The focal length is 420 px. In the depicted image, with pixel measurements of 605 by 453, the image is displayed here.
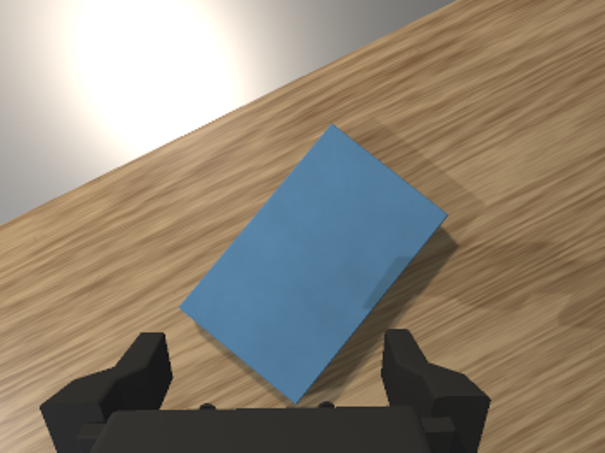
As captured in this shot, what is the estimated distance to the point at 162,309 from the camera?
259mm

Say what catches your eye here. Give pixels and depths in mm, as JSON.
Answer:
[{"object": "box", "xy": [312, 262], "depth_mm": 243}]

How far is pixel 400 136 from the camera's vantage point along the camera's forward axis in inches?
11.11

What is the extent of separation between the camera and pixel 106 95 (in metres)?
0.294

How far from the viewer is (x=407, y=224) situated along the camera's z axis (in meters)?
0.247

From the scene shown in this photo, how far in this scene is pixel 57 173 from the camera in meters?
0.283

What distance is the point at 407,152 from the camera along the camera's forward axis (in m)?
0.279

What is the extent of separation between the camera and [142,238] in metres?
0.270

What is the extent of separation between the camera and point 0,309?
0.856 ft
